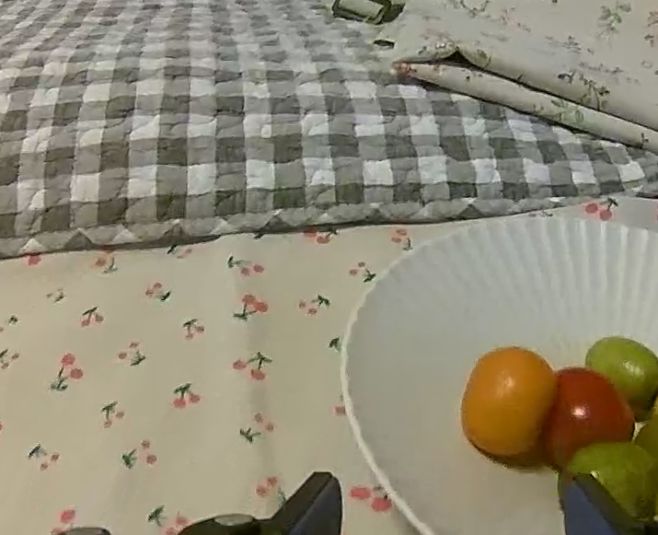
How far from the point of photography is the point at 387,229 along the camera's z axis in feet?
1.166

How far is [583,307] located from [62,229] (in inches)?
10.18

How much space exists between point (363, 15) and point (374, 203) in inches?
11.04

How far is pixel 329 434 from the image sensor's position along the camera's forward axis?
25.1 centimetres

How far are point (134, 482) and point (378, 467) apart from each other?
0.097m

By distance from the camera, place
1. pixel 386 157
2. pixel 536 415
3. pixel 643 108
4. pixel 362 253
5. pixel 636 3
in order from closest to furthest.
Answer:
pixel 536 415 < pixel 362 253 < pixel 386 157 < pixel 643 108 < pixel 636 3

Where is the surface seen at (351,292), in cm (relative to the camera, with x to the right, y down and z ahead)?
(1.0, 1.2, 32.0)

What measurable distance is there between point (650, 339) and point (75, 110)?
0.321 meters

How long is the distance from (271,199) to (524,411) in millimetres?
188

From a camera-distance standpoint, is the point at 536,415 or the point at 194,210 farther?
the point at 194,210

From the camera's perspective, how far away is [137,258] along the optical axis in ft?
1.122

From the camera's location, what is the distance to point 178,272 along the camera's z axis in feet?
1.079

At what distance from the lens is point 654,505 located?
0.624 ft

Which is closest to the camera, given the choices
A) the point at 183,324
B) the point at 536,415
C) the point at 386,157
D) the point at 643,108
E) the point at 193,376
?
the point at 536,415

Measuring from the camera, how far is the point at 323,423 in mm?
256

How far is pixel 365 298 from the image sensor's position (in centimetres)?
25.1

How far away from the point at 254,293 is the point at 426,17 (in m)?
0.289

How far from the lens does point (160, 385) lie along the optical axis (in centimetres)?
27.0

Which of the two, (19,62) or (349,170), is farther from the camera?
(19,62)

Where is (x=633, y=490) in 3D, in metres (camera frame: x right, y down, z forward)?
(0.093, 0.069, 0.188)

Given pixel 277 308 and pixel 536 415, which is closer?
pixel 536 415

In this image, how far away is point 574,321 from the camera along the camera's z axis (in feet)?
0.922

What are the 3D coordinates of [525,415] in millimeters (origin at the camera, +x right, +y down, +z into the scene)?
(63, 48, 210)
